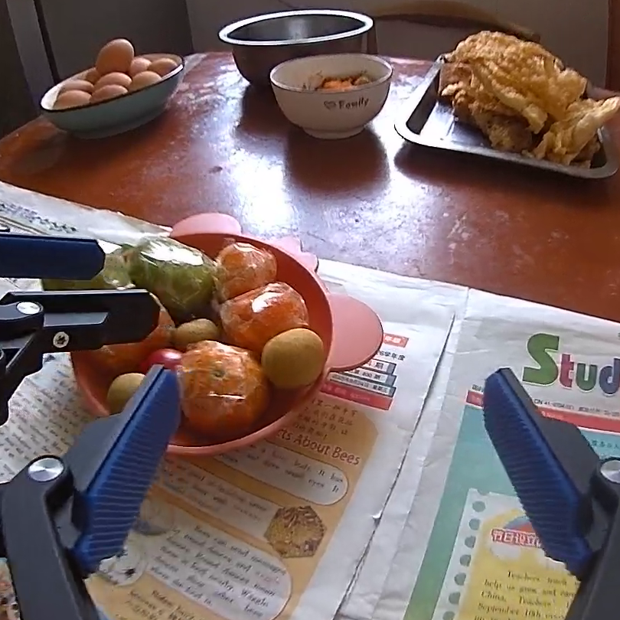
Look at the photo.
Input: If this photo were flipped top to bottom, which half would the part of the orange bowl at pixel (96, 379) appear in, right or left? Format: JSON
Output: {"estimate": "left"}
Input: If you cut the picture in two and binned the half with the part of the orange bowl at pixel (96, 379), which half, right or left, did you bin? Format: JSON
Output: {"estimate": "left"}
